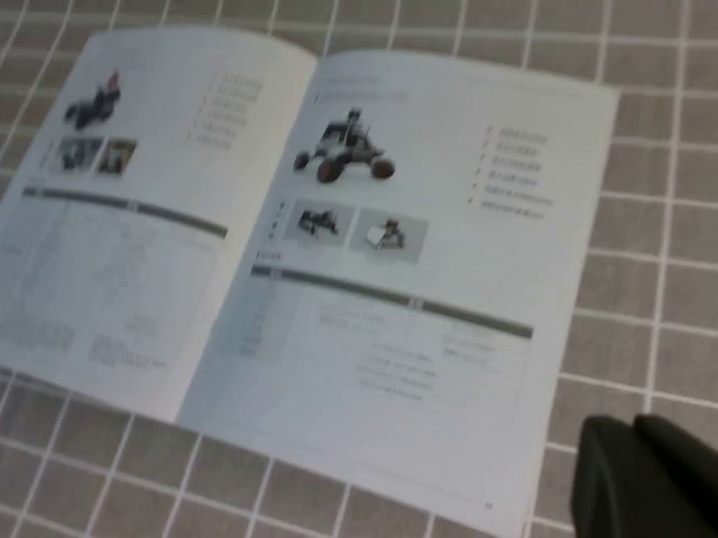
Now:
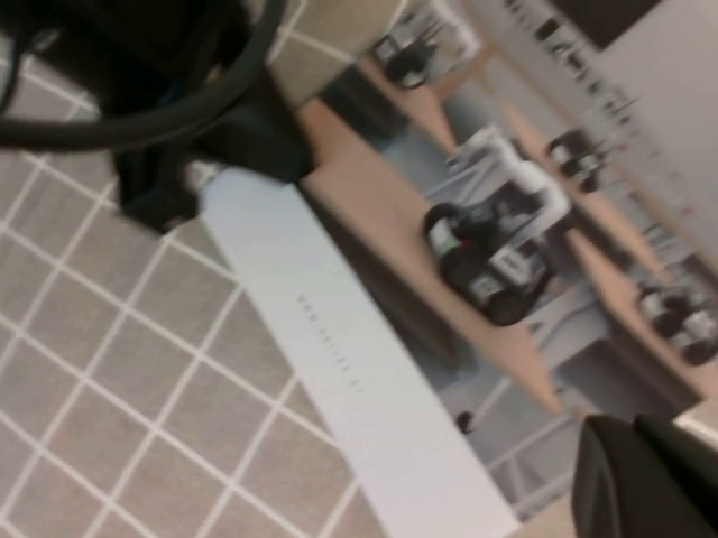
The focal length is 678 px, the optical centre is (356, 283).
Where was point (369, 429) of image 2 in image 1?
[345, 458]
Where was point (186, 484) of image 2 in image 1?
out of view
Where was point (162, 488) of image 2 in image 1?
out of view
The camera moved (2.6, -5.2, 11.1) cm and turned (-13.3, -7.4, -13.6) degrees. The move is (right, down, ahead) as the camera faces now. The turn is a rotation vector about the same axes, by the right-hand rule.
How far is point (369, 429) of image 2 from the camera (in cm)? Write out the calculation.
Same point in image 1: (345, 458)
Lens distortion: small
Corrected for the turn = (345, 458) rotated by (13.3, 7.4, 13.6) degrees = (410, 301)
Disparity in y = 301 − 429 = -128 px
Pixels from centre = 301 − 283 = 18 px
Depth = (focal length × move down − pixels from centre × move ahead) ÷ disparity = (678 × (-5.2) − 18 × 11.1) ÷ (-128) = (-3525.6 − 199.8) ÷ (-128) = -3725.4 ÷ (-128) = 29.1 cm
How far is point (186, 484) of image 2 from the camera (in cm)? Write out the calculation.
Same point in image 1: out of view, so can't triangulate
Estimated depth ≈ 31.1 cm
